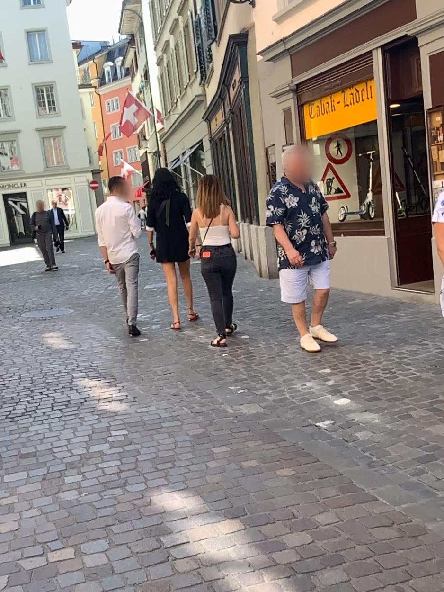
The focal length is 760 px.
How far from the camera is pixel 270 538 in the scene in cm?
295

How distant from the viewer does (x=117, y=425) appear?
187 inches

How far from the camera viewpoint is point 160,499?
344cm

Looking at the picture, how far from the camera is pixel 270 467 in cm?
377

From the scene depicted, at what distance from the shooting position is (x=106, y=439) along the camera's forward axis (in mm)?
4458

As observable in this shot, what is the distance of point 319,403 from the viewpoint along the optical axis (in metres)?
4.82

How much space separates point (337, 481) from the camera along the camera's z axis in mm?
3501

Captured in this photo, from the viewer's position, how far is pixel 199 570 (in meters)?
2.72

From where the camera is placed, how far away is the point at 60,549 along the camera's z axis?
2.99 meters
